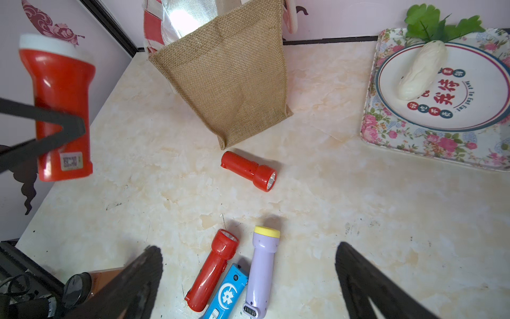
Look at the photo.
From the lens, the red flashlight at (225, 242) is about 0.311 m away.
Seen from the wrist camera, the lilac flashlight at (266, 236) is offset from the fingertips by 0.028 m to the right.
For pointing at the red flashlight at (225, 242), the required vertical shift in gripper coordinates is down.
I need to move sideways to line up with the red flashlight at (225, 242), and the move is 0.042 m to the left.
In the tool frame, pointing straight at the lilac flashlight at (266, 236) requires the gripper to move down.
